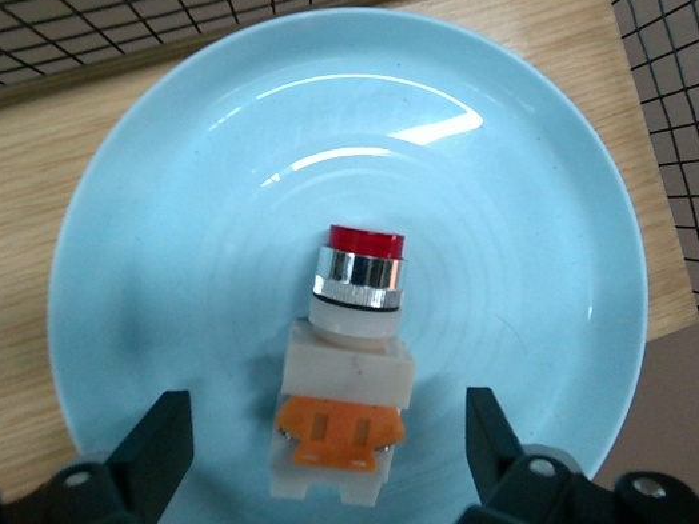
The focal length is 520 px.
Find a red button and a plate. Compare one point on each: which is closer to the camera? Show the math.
Red button: pixel (351, 240), depth ≈ 14.7 cm
Plate: pixel (375, 118), depth ≈ 16.7 cm
Depths: 14.7 < 16.7
Answer: red button
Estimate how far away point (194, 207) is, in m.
0.161
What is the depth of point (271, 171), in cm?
16.4
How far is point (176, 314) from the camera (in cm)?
16.1
